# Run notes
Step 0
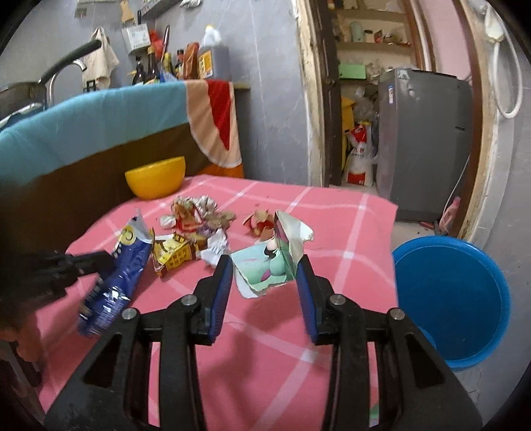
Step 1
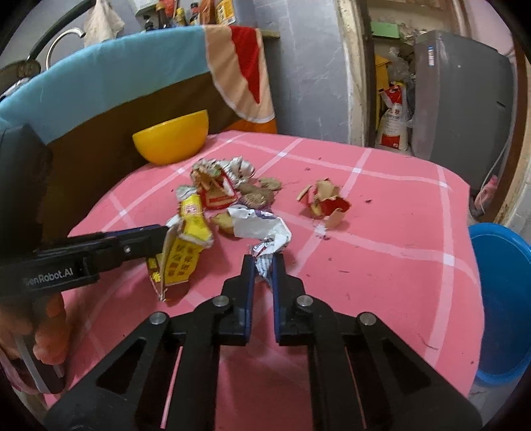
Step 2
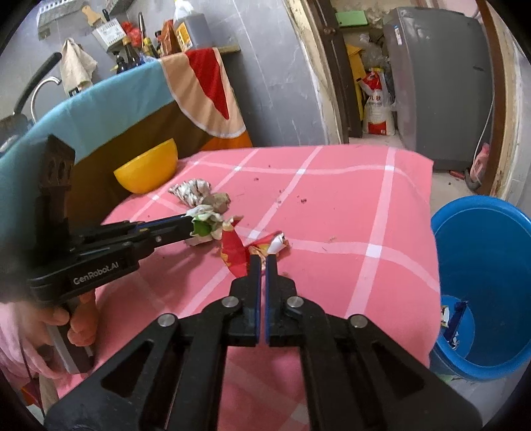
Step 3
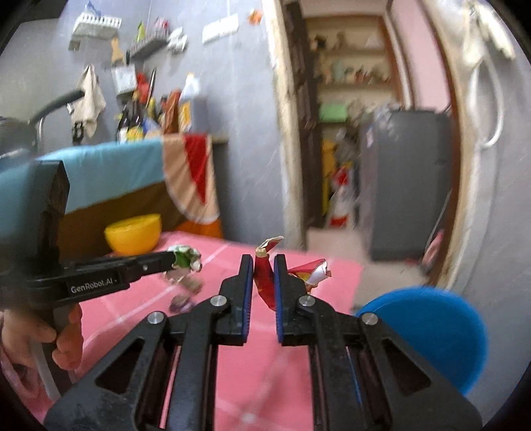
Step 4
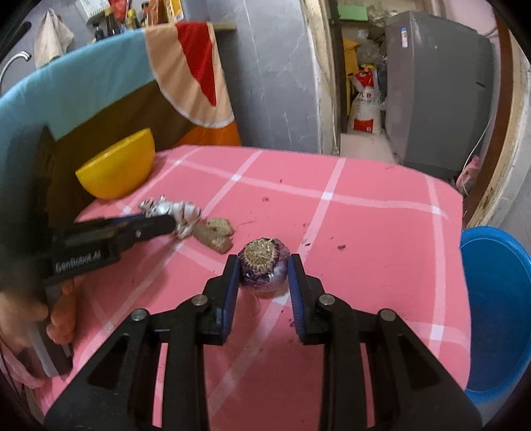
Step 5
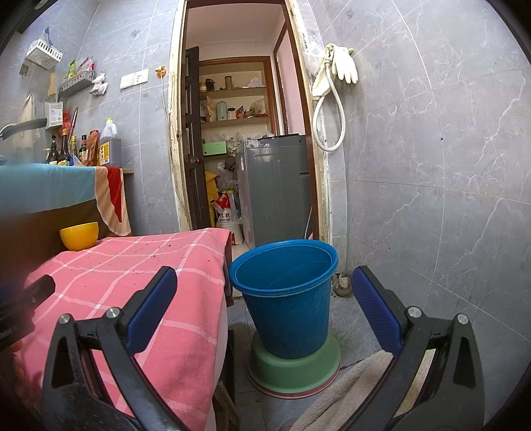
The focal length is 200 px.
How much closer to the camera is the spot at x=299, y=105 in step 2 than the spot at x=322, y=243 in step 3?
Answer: 787 millimeters
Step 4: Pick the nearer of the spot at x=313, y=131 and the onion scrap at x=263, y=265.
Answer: the onion scrap at x=263, y=265
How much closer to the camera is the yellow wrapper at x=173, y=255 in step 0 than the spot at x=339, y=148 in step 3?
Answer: 1304 millimeters
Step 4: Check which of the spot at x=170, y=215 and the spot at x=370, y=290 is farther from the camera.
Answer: the spot at x=170, y=215
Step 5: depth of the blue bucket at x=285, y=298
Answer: around 369 millimeters
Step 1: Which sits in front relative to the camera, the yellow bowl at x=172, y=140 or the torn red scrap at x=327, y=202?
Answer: the torn red scrap
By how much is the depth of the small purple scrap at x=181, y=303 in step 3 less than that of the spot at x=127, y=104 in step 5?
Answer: 537 millimeters
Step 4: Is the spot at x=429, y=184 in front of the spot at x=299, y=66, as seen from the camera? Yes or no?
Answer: yes
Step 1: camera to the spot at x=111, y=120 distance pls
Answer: around 242 millimeters
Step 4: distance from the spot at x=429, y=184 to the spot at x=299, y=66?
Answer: around 481 millimeters
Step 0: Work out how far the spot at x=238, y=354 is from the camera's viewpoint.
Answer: around 116 millimeters
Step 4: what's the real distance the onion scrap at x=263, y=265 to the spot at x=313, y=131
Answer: around 576 millimeters
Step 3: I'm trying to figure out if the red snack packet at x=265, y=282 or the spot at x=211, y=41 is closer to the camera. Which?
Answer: the red snack packet at x=265, y=282
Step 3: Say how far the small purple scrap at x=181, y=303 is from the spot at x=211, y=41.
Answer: around 933 millimeters
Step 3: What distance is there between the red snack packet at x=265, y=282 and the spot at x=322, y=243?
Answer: around 1349 millimeters
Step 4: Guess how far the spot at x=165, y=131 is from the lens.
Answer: around 364 millimeters
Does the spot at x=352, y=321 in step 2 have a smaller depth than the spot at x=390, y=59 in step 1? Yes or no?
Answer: yes
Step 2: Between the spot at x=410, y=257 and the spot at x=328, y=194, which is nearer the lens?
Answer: the spot at x=410, y=257
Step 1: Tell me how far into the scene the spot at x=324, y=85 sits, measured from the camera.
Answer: around 530 millimeters
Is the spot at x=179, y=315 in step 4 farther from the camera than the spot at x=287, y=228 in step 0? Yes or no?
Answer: no
